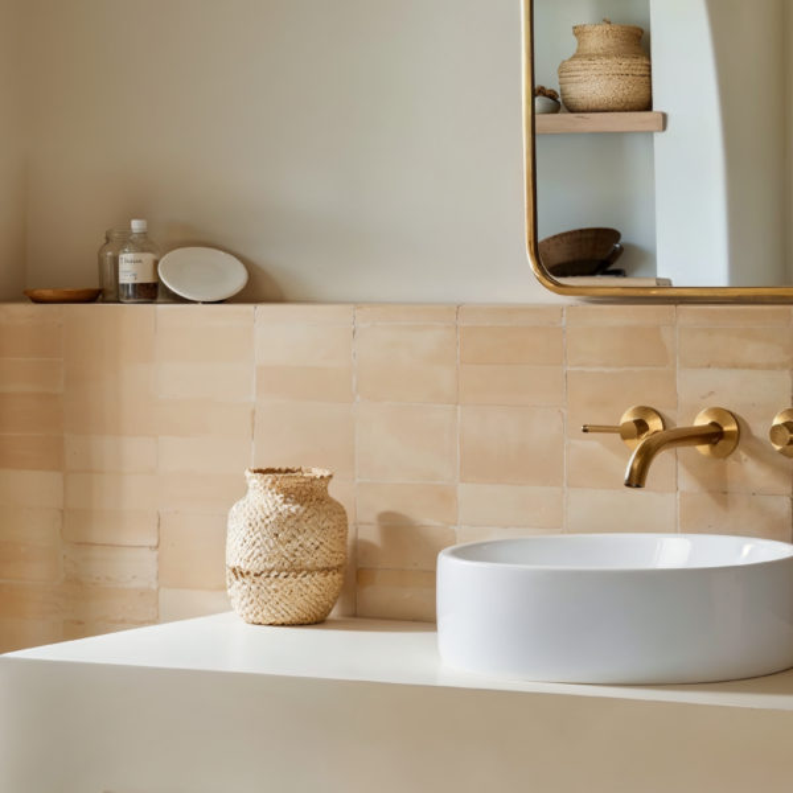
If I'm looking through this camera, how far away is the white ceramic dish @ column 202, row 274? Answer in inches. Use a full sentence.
The estimated depth of the white ceramic dish @ column 202, row 274 from the camera is 78.0 in.
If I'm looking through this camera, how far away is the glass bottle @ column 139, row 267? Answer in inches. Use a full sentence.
The estimated depth of the glass bottle @ column 139, row 267 from the camera is 77.7 in.
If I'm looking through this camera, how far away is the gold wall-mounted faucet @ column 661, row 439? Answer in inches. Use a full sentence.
The estimated depth of the gold wall-mounted faucet @ column 661, row 439 from the camera is 67.7 in.
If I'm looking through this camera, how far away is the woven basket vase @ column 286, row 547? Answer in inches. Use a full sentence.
The estimated depth of the woven basket vase @ column 286, row 547 from the camera is 71.2 in.
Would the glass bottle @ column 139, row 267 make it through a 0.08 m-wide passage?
Yes
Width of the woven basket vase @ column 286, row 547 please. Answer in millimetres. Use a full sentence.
Measured across, the woven basket vase @ column 286, row 547 comes to 143 mm.
